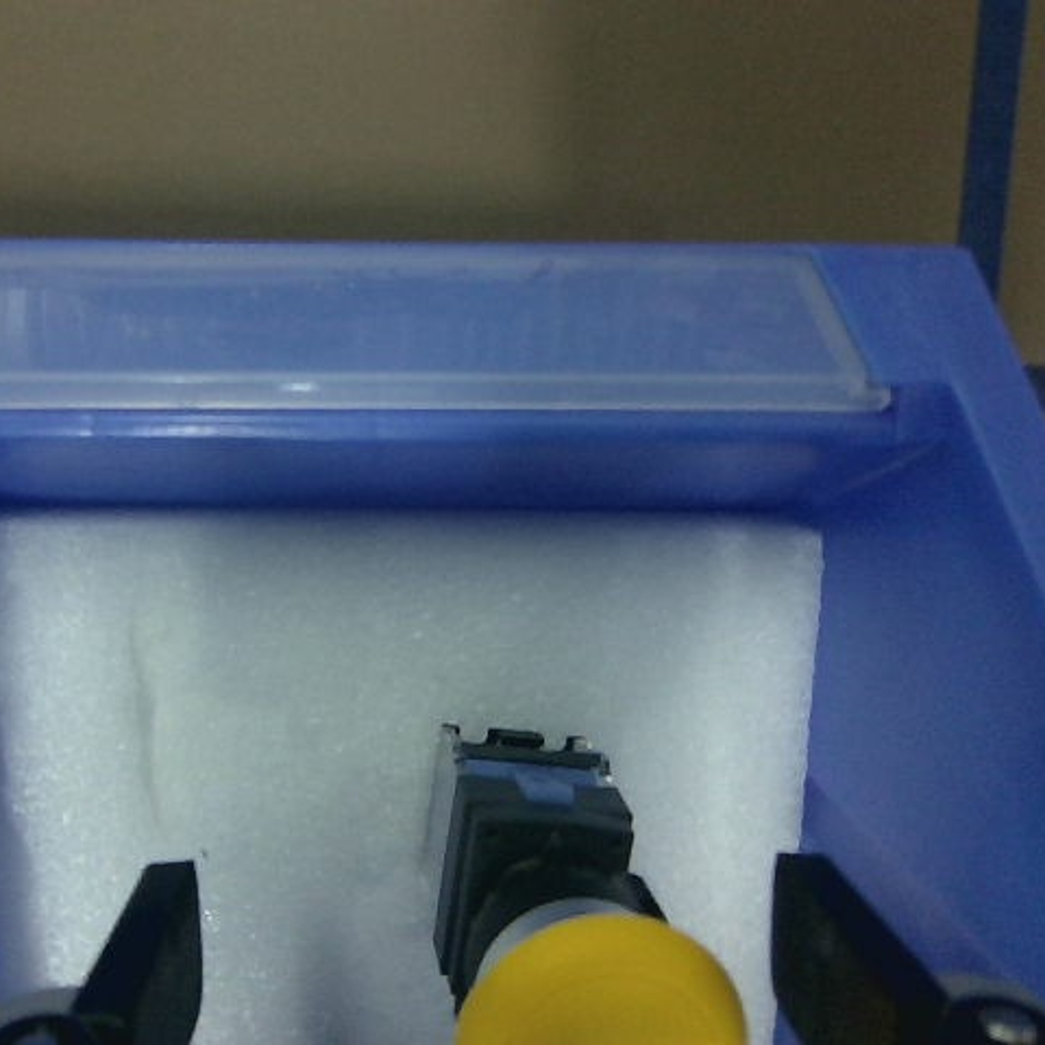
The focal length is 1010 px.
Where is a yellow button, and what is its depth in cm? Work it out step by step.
Position in the image: (599, 978)
Edge pixels: (477, 979), (730, 979)
Span in pixels = 730 − 477 = 253 px
Actual span ≈ 3.3 cm
Distance from the camera = focal length × actual span / span in pixels = 1010 × 3.3 / 253 = 13.2 cm
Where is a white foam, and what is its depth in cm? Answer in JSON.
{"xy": [223, 691], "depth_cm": 20.0}
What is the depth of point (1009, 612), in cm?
13.9
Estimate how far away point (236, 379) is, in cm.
15.4
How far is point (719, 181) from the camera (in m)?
0.21
